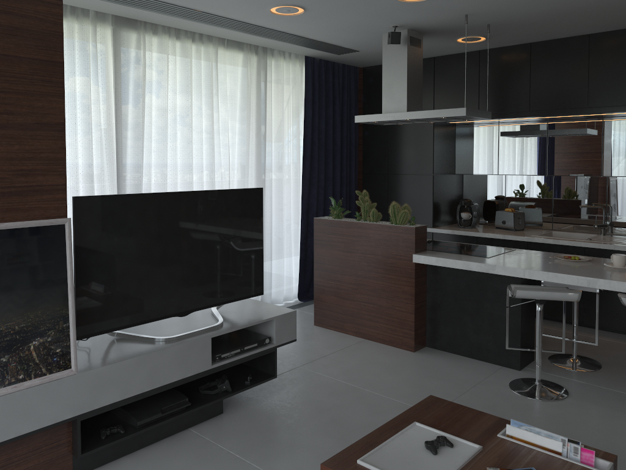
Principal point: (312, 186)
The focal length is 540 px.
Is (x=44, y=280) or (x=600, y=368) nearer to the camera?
(x=44, y=280)

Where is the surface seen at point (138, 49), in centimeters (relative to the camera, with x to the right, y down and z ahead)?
(-137, -108, 424)

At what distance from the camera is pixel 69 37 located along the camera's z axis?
3896 mm

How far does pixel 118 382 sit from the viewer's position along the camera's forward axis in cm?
258

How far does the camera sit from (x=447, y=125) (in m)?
5.88

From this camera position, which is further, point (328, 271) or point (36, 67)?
point (328, 271)

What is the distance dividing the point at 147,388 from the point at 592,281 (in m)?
2.60

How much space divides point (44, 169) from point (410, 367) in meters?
2.74

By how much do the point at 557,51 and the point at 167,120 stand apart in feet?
11.3

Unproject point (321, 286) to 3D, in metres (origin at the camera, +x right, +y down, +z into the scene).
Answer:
(0.07, 0.88, 4.75)

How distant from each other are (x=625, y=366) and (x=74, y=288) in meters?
3.69

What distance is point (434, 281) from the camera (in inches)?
165

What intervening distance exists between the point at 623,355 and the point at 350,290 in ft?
6.94

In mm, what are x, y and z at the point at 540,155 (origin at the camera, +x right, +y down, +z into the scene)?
(2277, -310, 5398)

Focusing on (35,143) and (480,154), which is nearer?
(35,143)

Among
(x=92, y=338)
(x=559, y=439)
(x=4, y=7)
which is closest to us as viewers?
(x=559, y=439)

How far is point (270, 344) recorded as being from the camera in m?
3.33

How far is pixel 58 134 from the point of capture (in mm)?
2386

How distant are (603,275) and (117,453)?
9.56 ft

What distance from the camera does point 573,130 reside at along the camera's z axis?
5185 mm

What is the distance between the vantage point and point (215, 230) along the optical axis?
3230mm

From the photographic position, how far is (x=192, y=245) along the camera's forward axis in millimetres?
3110

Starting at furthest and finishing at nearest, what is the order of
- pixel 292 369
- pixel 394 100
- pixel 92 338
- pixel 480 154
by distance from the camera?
1. pixel 480 154
2. pixel 394 100
3. pixel 292 369
4. pixel 92 338
